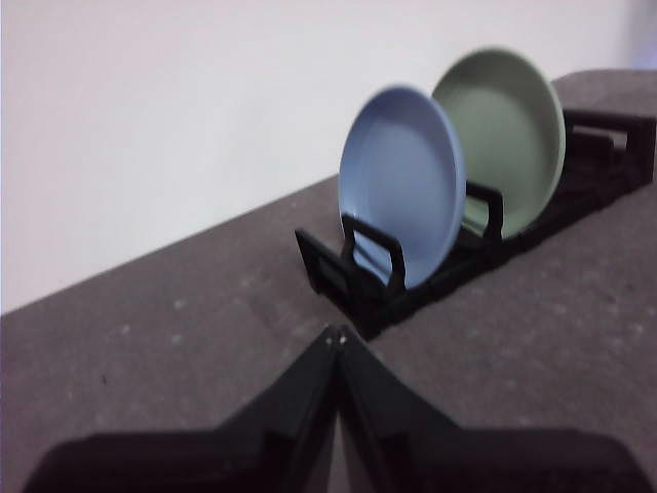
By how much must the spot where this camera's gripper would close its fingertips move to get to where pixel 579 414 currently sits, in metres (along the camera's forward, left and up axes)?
(0.175, -0.159, -0.083)

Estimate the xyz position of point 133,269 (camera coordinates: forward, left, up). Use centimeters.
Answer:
(68.0, 29.4, -3.3)

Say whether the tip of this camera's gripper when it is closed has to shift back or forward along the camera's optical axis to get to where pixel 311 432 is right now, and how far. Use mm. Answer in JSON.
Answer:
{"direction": "back", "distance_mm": 44}

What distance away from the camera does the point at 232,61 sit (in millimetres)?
683

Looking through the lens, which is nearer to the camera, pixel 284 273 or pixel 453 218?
pixel 453 218

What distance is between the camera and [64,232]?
2.155 ft

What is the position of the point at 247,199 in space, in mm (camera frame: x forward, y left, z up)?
(772, 147, 79)

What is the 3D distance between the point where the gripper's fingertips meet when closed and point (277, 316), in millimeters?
368

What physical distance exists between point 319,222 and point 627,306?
39.8cm

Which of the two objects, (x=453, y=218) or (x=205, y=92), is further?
(x=205, y=92)

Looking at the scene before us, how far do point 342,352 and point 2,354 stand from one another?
60.7cm

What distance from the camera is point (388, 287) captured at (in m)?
0.440

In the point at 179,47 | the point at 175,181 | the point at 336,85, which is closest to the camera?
the point at 179,47

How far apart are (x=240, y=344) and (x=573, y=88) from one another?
0.819 m

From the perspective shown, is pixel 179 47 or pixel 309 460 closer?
pixel 309 460

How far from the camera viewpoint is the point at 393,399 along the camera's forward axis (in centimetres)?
8.9

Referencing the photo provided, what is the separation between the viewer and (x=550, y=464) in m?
0.053

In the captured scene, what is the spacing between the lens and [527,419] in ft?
1.031

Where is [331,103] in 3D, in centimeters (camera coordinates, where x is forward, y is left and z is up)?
(78.2, 0.9, 24.2)

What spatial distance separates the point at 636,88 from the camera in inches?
32.67

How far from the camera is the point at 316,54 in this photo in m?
0.739

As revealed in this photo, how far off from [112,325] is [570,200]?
0.548 meters

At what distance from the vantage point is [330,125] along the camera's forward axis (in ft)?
2.612

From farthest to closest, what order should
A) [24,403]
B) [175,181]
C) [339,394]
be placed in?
[175,181], [24,403], [339,394]

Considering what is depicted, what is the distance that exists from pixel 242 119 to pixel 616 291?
0.551 meters

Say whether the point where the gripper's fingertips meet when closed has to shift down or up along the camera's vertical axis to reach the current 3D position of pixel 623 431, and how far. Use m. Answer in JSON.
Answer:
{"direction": "down", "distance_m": 0.088}

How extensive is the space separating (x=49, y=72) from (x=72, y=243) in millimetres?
230
